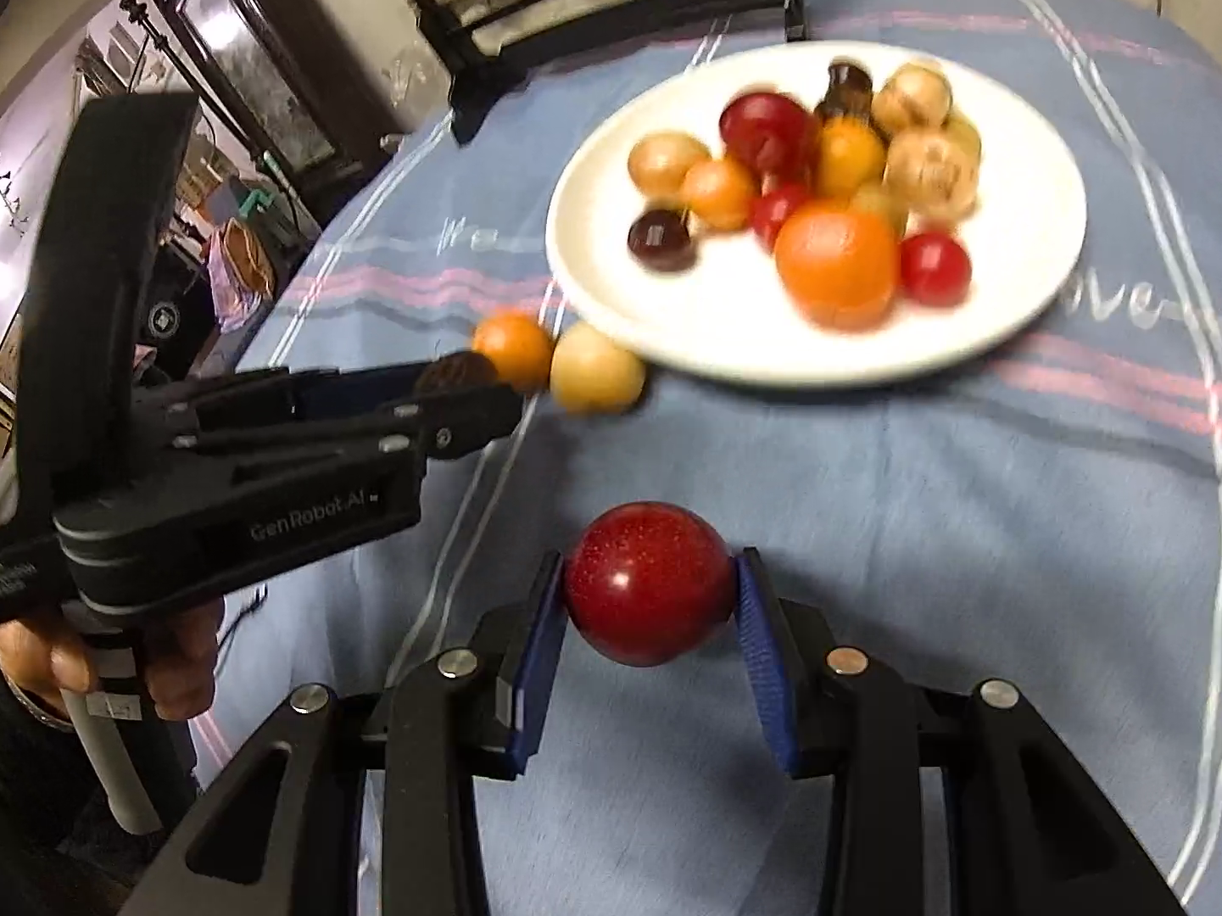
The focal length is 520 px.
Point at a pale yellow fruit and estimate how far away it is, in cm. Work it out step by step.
Position in the image: (593, 377)
Opposite edges: (554, 352), (634, 404)
Size in pixels = sqrt((634 - 554)^2 + (404 - 352)^2) = 95 px
Physical size: about 3.7 cm
Distance from the camera = focal length * physical size / size in pixels = 520 * 3.7 / 95 = 20.3 cm
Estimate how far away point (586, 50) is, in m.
0.404
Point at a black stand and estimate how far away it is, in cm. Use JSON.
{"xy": [480, 78], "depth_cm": 44.4}
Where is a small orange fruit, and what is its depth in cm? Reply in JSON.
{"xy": [838, 262], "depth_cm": 15.7}
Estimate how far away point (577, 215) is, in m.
0.246
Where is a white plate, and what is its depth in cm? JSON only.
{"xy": [725, 320], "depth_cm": 20.7}
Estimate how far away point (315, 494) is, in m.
0.084
